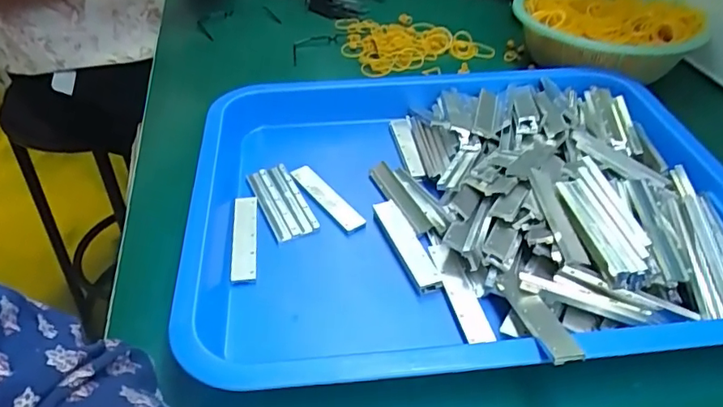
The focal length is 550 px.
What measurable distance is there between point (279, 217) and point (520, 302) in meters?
0.186

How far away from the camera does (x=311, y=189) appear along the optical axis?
42.8cm

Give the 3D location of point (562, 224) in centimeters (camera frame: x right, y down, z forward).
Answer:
(13.4, 1.4, 36.5)

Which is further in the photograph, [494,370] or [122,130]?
[122,130]

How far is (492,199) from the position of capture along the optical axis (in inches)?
15.11

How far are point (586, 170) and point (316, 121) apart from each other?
239 millimetres

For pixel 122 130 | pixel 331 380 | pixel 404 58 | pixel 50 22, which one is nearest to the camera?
pixel 331 380

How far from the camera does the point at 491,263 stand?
0.353 metres

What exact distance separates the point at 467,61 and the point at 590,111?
0.175 m

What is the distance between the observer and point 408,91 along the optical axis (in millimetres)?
508

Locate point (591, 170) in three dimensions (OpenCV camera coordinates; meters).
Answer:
(0.157, -0.022, 0.374)

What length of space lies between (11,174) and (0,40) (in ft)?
5.518

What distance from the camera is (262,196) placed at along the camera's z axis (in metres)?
0.429

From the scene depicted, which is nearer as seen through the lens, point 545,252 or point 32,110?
point 545,252

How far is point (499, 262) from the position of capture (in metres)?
0.352

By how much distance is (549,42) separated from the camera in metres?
0.545

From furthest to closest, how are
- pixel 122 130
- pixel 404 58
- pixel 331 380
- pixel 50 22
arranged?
1. pixel 122 130
2. pixel 50 22
3. pixel 404 58
4. pixel 331 380

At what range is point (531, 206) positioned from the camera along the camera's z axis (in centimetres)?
36.1

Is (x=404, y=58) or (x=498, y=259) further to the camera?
(x=404, y=58)

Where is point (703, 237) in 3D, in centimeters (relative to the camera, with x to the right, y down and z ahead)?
(21.6, 2.2, 34.6)

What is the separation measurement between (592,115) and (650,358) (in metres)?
0.245

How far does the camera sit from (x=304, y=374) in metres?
0.277

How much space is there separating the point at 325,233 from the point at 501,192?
128mm
